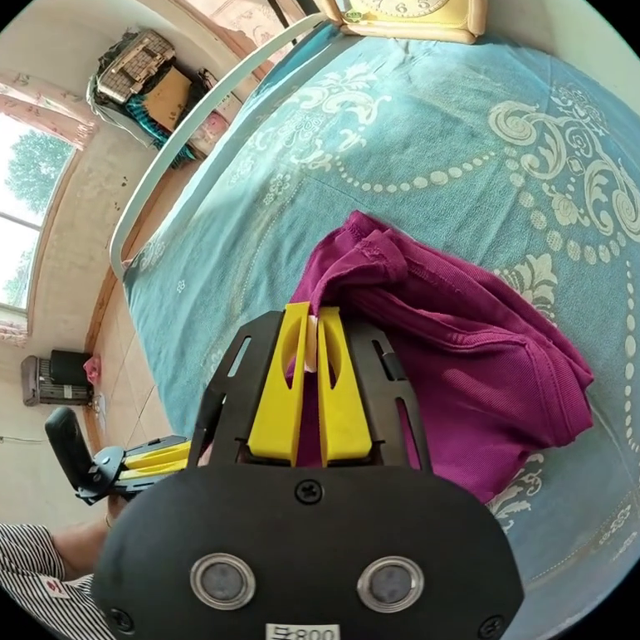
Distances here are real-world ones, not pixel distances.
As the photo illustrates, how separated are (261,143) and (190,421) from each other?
20.16 inches

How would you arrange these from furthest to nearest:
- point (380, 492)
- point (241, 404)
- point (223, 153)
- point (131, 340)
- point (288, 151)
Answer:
point (131, 340) → point (223, 153) → point (288, 151) → point (241, 404) → point (380, 492)

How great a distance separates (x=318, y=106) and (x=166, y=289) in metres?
0.46

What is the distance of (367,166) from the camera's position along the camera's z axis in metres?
0.26

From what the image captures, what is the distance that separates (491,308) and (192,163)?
2.52m

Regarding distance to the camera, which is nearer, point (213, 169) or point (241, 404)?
point (241, 404)

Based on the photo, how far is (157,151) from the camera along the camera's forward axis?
168.5 cm

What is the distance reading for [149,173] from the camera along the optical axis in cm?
37.6

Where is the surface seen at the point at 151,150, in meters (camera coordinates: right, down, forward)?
(-1.746, -1.769, 1.636)

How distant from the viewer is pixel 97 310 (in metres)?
2.21

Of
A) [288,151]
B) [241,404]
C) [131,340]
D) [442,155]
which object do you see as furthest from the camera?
[131,340]

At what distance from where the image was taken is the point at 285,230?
0.30 metres

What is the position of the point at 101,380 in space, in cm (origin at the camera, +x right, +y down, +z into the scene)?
(-278.9, 81.7, 212.8)

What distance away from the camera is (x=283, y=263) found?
29.1 centimetres

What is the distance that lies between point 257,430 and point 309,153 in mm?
377

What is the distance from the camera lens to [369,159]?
0.26 meters

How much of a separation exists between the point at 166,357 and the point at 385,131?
0.52 meters

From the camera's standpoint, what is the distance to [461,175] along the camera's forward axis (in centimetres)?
20.8

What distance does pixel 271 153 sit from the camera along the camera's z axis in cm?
34.1

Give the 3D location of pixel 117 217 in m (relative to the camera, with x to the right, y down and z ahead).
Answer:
(-2.246, -1.125, 1.828)

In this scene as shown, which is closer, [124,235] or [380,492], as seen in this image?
[380,492]

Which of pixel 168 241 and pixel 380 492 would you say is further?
pixel 168 241

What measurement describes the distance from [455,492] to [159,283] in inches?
21.55
